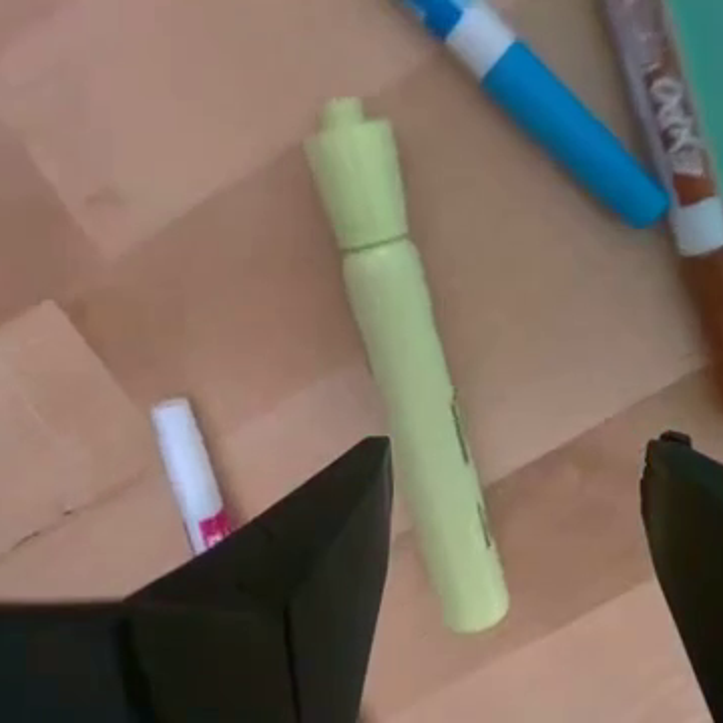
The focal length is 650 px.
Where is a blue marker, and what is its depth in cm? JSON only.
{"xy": [545, 101], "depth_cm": 13.1}
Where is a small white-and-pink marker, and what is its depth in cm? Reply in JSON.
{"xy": [189, 472], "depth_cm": 15.0}
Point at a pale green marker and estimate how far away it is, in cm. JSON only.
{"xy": [402, 372], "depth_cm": 13.9}
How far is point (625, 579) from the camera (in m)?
0.171
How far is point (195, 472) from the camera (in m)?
0.150
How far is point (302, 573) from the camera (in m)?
0.066
